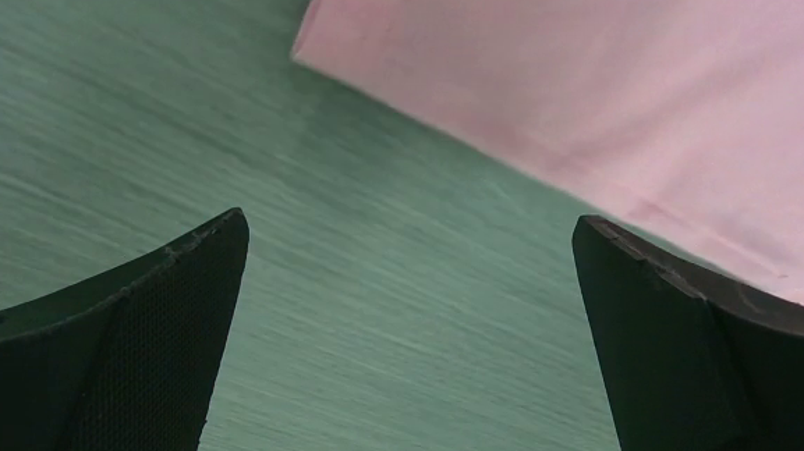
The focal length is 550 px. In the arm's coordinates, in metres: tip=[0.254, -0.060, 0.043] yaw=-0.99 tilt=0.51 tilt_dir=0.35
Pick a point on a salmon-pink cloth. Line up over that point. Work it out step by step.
Salmon-pink cloth: pixel (626, 7)
Spot straight below the gripper: (403, 178)
Error right in the image ≈ 0.068 m
Error up in the image ≈ 0.055 m
Image right, in the arm's axes = (cos(yaw), sin(yaw)) = (cos(-0.99), sin(-0.99)) = (0.549, -0.836)
Image up, in the arm's axes = (-sin(yaw), cos(yaw)) = (0.836, 0.549)
Move = error right × image right + error up × image up = 0.068 × (0.549, -0.836) + 0.055 × (0.836, 0.549) = (0.083, -0.027) m
New position = tip + move = (0.254, -0.060) + (0.083, -0.027) = (0.337, -0.087) m
Distance to move = √(0.083² + (-0.027)²) = 0.087 m
Lined up before the move (within 0.02 m)? 0.087 ≥ 0.02, so no
